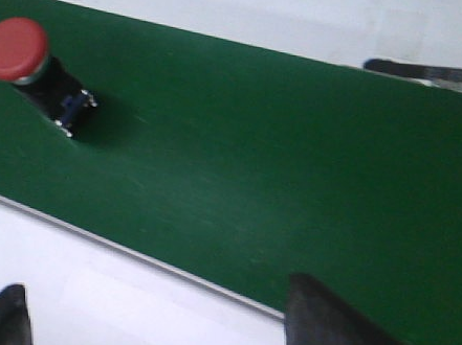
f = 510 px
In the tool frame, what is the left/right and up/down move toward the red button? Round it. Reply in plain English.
In its own frame, the gripper should go toward the red button by 0.07 m to the left and 0.04 m up.
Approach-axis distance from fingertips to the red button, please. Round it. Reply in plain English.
Ignoring sideways offset, the red button is ahead of the fingertips along the approach axis by 0.16 m.
